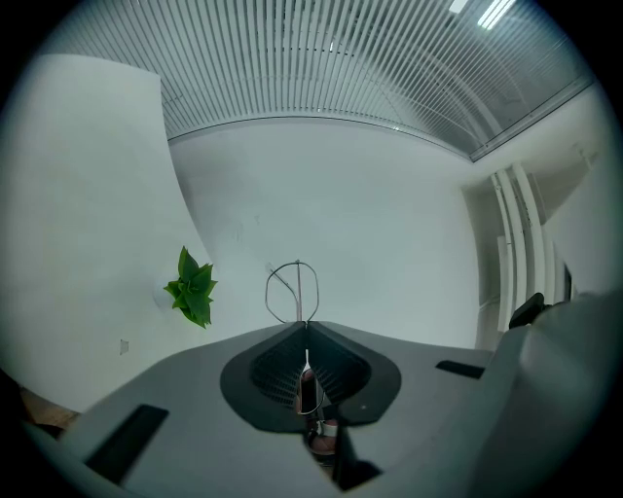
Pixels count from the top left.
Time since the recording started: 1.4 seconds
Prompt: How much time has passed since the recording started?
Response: 1.4 seconds

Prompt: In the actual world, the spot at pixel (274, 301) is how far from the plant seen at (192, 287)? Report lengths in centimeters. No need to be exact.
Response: 42

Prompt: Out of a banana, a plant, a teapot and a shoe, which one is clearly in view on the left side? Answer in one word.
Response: Plant

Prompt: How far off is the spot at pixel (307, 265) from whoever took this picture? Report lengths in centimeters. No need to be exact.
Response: 66

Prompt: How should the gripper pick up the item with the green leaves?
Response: Grasp it gently from low down, so the leaves don't get crushed or bent.

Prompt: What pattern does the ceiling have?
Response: Parallel slats or stripes

